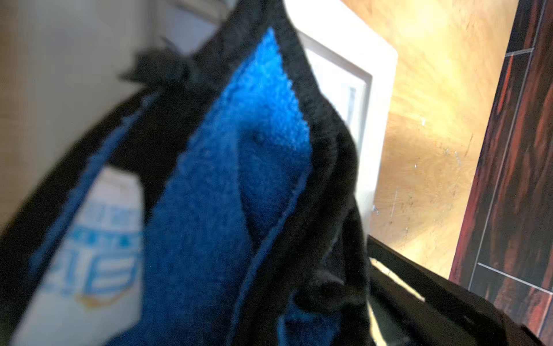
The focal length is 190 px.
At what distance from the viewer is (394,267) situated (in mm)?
122

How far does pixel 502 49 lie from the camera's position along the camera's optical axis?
0.390m

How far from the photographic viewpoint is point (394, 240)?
21.7cm

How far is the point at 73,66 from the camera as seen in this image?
0.168 ft

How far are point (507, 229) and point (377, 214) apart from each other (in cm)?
51.8

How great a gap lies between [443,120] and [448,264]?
1.281 ft

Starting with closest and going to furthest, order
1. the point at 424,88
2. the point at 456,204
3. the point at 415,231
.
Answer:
the point at 424,88 → the point at 415,231 → the point at 456,204

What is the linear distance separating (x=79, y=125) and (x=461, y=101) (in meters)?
0.395

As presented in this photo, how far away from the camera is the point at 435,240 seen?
1.094 feet

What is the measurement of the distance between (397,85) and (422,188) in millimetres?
143

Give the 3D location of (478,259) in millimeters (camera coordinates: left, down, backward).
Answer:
(-501, 205, -486)

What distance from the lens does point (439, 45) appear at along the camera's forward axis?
19.6cm

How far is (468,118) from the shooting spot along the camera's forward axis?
31.9cm

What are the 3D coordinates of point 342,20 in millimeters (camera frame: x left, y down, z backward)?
(-29, -65, -88)

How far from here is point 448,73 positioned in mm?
225

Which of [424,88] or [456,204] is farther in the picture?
[456,204]

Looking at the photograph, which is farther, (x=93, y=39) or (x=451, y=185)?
(x=451, y=185)

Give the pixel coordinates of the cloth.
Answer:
(239, 179)
